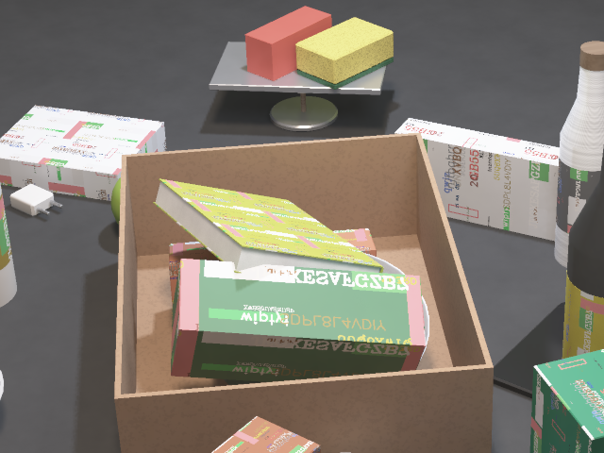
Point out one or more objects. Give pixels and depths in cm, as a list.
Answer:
- book (258, 229): 140.2 cm
- sponge (344, 53): 180.8 cm

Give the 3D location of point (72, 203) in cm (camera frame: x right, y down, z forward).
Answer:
(-25.2, -2.5, 176.1)

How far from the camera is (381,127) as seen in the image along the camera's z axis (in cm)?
188.2

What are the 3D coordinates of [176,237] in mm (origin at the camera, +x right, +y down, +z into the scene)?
(-129, 11, 1649)

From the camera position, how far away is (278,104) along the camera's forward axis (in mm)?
1927

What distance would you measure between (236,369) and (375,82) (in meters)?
0.581

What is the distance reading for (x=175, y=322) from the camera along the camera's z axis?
1341 millimetres

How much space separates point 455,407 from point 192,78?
2.744ft

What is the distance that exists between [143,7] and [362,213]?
2.261 feet

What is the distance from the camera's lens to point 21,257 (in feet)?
5.479

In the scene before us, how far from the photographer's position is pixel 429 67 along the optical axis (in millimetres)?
2014

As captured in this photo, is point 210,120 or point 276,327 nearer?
point 276,327

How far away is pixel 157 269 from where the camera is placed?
163.4 cm

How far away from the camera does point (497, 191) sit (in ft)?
5.433

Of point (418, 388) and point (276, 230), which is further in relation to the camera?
point (276, 230)

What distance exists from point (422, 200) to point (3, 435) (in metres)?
0.475

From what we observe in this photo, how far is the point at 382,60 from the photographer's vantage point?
6.094ft
